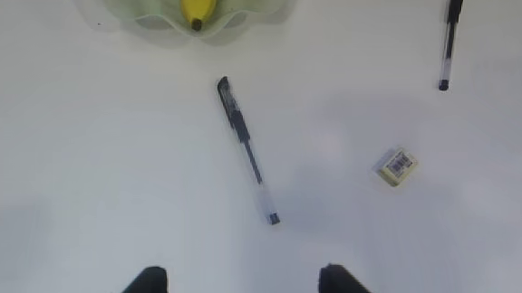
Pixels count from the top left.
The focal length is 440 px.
Verify: width of the small eraser located at (401, 163) > 2.1 inches? (yes/no)
No

